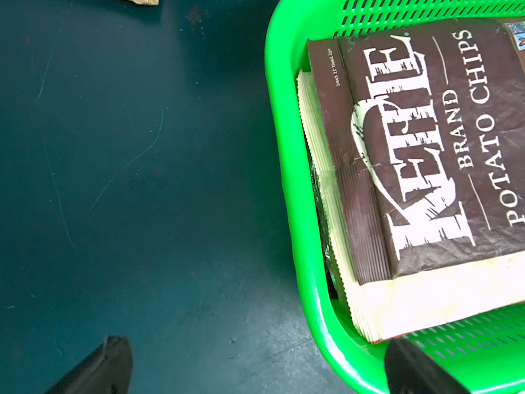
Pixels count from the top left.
claw tip to the green basket at (515,348) distance = 17.5 centimetres
